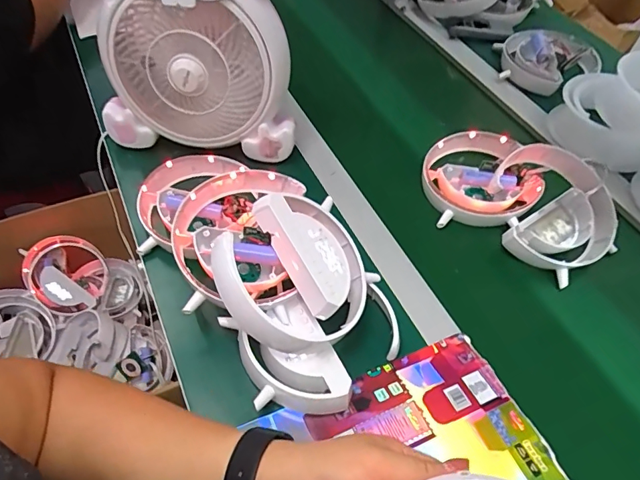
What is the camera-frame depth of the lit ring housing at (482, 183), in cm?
59.3
